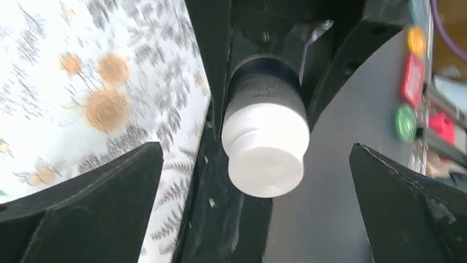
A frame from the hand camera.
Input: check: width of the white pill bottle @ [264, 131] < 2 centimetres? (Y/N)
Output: N.
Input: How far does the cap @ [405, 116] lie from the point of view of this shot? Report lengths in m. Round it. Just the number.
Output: 0.69
